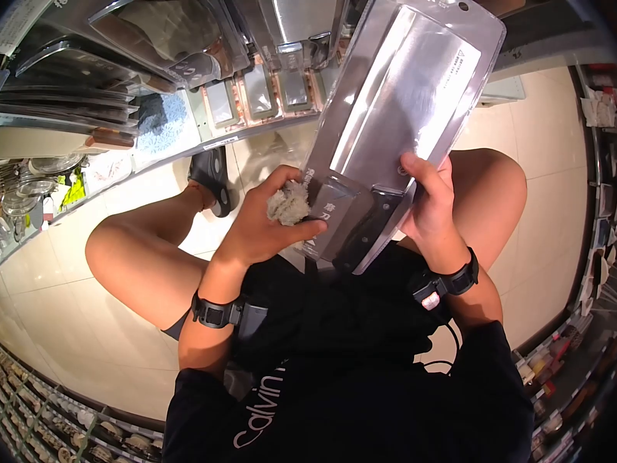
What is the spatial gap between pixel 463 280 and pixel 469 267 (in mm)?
19

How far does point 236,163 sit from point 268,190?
517 mm

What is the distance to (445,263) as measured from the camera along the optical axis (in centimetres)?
24.9

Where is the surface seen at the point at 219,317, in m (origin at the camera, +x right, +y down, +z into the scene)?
(-0.105, 0.103, 0.256)

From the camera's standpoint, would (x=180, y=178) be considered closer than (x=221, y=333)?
No

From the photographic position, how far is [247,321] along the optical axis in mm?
276

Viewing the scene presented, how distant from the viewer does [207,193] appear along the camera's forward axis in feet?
2.043

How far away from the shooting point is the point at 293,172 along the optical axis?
0.841 ft

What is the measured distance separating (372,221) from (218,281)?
0.178 metres

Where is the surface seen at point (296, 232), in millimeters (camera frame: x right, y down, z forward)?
(-12, 1, 243)

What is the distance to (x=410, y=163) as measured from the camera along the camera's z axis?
0.192 m

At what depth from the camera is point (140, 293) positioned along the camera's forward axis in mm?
249

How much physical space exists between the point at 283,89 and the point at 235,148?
0.276 meters

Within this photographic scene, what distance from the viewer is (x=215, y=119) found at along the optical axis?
47.5 cm

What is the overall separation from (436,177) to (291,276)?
0.295 m

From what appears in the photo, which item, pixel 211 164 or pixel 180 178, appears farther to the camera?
pixel 180 178

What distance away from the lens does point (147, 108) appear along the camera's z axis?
45.9cm

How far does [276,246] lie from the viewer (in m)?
0.240

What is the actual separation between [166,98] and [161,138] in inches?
4.26

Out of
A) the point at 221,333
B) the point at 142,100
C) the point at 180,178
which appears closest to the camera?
the point at 221,333

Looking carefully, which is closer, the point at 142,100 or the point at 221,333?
the point at 221,333

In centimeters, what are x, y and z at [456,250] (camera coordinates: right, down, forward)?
(17.5, 2.2, 24.1)

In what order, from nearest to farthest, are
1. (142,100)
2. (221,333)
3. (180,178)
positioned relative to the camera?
(221,333) → (142,100) → (180,178)
